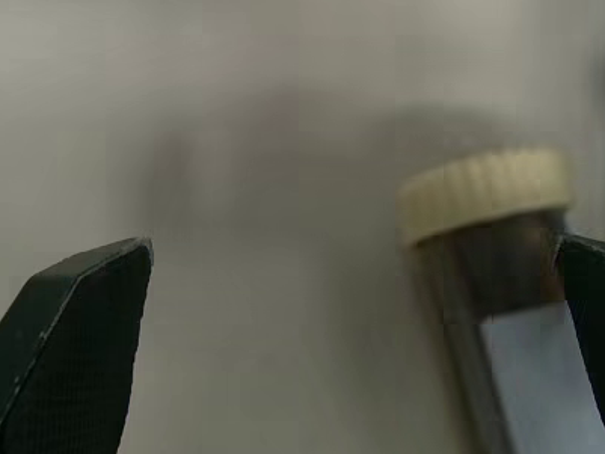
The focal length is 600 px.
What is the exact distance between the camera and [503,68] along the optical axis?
142mm

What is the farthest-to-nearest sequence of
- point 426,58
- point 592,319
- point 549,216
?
point 426,58 → point 549,216 → point 592,319

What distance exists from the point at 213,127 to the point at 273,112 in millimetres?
15

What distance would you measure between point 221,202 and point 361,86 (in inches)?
1.70

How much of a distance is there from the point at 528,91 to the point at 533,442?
0.081 meters

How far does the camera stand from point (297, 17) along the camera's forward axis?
144 millimetres

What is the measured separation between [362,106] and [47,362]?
0.096m

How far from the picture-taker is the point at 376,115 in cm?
13.9

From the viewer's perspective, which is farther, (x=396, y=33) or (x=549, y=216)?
(x=396, y=33)

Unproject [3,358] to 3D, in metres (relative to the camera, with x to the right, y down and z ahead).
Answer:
(-0.032, 0.014, 0.063)

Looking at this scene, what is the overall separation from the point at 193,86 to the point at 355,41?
40 millimetres

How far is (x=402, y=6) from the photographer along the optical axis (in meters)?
0.144

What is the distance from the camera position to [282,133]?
0.454ft

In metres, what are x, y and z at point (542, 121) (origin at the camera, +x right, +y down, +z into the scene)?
(0.057, -0.025, 0.140)

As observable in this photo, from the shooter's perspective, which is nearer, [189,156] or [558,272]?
[558,272]

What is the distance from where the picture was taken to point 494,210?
111mm

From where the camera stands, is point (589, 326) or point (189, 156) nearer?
point (589, 326)

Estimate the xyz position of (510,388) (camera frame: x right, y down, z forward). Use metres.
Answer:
(0.036, 0.028, 0.104)

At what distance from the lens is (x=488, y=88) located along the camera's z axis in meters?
0.141

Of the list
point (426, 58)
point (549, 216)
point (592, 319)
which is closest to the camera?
point (592, 319)

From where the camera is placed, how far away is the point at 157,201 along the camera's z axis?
13.5cm

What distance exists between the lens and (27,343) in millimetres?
64
